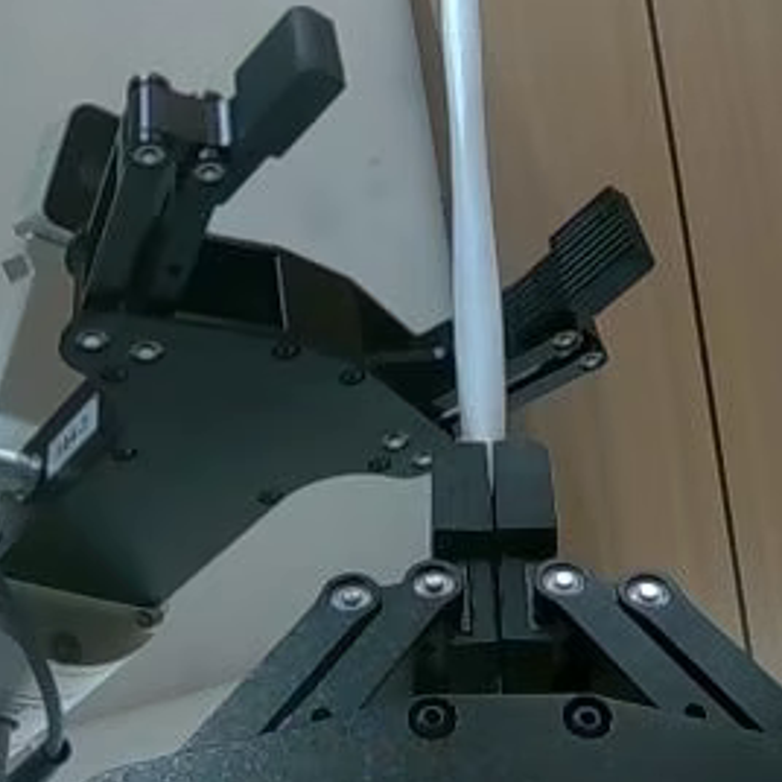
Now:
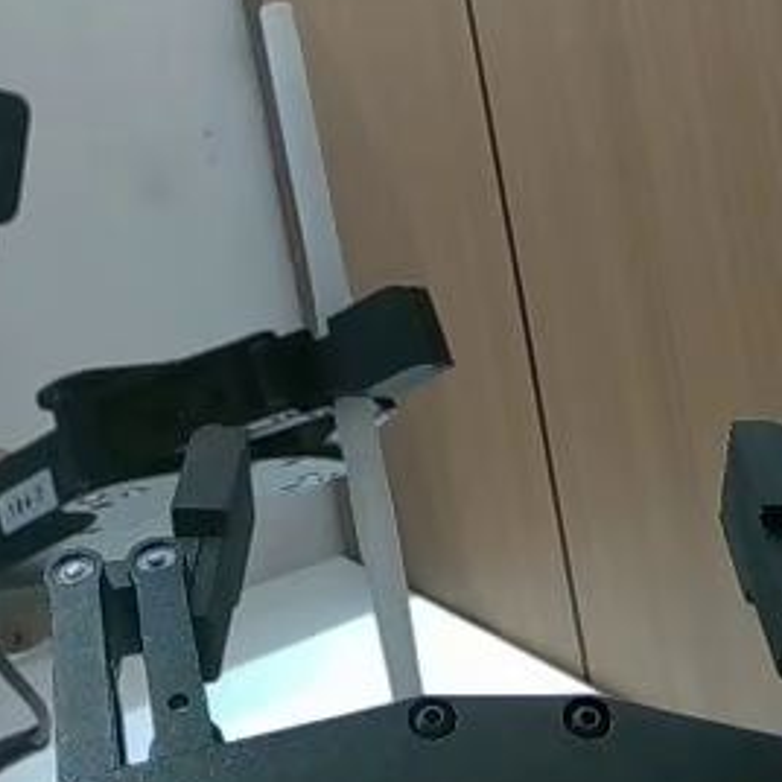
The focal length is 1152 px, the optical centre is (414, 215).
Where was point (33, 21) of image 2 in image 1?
[202, 45]
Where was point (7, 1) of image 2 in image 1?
[177, 24]
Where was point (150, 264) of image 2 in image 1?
hidden
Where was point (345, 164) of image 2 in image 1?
[516, 198]
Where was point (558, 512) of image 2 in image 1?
[739, 594]
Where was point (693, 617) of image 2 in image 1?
out of view
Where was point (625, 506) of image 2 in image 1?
out of view
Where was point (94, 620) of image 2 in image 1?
on the gripper
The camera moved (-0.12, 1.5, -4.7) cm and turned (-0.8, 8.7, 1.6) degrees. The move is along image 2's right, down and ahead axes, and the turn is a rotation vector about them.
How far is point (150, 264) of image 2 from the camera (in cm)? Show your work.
Same point in image 1: hidden, so can't triangulate
Estimated depth: about 93.0 cm
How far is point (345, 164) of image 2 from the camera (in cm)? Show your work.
Same point in image 1: (516, 198)
Lens distortion: small
With the camera's turn undone = (516, 198) rotated by (0.8, -8.7, -1.6) degrees = (340, 182)
Disparity in y = 182 - 164 = 18 px
Pixels from centre = 182 - 215 = -33 px
Depth = (focal length * move down - pixels from centre * move ahead) / disparity = (1152 * 1.5 - (-33) * (-4.7)) / 18 = (1728 - 155.1) / 18 = 1572.9 / 18 = 87.4 cm
